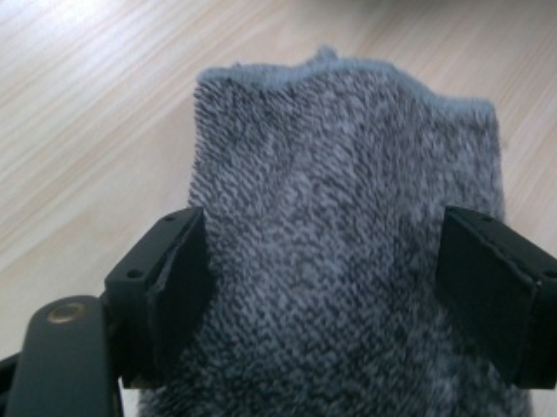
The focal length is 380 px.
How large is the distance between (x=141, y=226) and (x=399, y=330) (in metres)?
0.10

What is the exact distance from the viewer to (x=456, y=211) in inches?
3.62

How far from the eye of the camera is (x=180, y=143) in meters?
0.15

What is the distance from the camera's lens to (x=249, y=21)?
0.17 m

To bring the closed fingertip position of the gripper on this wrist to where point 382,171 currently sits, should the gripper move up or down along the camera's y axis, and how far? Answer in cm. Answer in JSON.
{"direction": "up", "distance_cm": 1.8}

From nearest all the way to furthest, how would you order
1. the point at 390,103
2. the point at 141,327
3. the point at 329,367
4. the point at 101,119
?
the point at 141,327 < the point at 329,367 < the point at 390,103 < the point at 101,119

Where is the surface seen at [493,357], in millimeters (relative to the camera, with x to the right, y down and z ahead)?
(43, 30, 75)

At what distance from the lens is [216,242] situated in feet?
0.34

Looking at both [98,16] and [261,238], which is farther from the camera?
[98,16]

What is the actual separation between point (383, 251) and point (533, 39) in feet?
0.48

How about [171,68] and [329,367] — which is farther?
[171,68]

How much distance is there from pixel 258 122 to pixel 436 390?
83 millimetres

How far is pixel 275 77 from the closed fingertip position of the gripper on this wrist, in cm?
4.9

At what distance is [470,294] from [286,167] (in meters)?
0.05

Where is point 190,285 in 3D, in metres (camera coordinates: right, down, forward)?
(-0.019, 0.017, 0.083)

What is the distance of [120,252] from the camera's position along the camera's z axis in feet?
0.44

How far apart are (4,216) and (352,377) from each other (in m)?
0.13

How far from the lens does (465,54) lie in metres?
0.17

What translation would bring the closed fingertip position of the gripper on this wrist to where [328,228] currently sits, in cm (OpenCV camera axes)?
(0.1, -0.2, -1.8)

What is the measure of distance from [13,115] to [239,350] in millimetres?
139

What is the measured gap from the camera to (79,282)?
0.13m

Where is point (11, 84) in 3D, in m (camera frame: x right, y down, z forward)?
(-0.113, -0.053, 0.161)

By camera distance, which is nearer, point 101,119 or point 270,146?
point 270,146

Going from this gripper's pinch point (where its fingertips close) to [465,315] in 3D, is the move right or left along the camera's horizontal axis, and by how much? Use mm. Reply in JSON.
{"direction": "right", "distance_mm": 30}

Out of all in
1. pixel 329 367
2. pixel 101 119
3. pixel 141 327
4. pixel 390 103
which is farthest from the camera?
pixel 101 119

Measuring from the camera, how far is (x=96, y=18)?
0.571ft

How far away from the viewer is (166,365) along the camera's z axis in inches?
2.76
